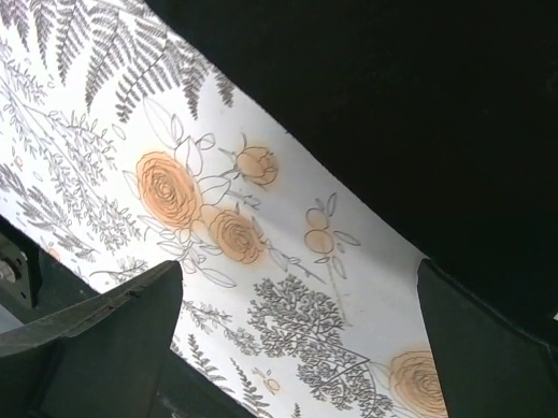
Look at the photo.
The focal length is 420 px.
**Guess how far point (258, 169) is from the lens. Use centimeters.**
16.9 centimeters.

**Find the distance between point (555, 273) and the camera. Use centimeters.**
12.2 centimeters.

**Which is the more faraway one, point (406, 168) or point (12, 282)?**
Point (12, 282).

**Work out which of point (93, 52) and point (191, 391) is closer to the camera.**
Point (93, 52).

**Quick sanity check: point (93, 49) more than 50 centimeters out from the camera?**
No.

